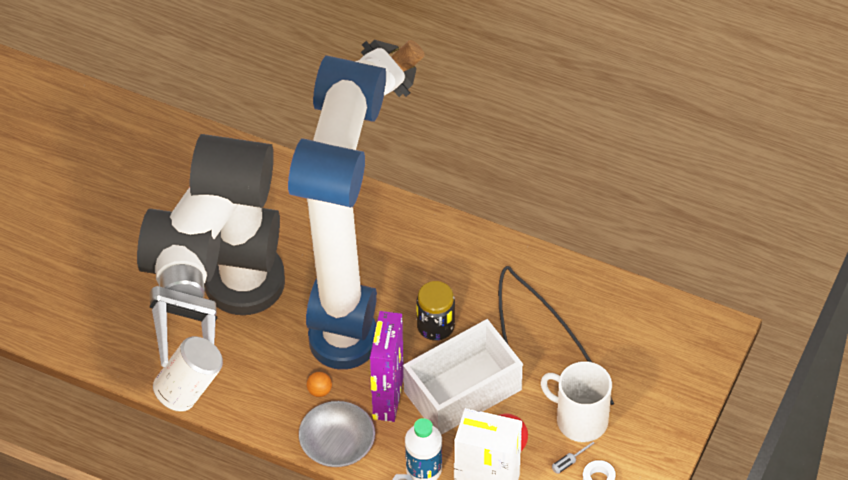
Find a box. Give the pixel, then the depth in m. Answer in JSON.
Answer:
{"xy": [487, 447], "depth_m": 4.425}

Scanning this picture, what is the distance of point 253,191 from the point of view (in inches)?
177.03

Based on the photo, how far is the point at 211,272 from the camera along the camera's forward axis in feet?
15.101

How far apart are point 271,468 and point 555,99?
1095 mm

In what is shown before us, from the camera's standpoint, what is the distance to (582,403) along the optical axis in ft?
15.319

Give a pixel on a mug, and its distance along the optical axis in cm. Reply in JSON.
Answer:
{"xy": [581, 400], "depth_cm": 467.3}

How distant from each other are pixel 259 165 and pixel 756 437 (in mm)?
1479

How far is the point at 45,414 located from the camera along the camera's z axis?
5.562 metres

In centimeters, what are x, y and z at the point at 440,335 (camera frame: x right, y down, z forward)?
(2.8, 16.3, 473.1)

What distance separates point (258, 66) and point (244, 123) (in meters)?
0.159

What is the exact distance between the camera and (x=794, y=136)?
19.519 feet

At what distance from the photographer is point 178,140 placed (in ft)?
16.407

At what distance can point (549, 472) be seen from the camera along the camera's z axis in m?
4.597

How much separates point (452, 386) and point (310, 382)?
0.793 feet

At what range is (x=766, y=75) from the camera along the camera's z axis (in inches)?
238.03

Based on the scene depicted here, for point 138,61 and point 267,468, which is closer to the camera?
point 267,468

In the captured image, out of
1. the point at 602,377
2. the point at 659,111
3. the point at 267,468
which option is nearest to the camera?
the point at 602,377

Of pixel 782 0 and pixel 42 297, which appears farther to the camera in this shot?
pixel 782 0

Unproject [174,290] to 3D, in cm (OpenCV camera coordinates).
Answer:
(-40.7, 8.2, 451.0)
